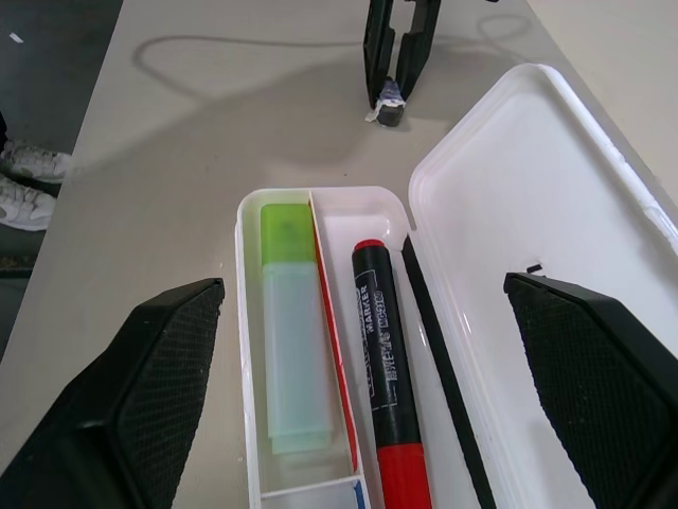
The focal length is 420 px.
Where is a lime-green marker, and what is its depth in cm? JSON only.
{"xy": [298, 361], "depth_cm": 18.0}
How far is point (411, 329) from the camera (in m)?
0.200
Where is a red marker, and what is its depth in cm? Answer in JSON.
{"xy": [392, 398], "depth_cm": 17.1}
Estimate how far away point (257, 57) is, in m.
0.324
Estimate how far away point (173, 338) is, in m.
0.072
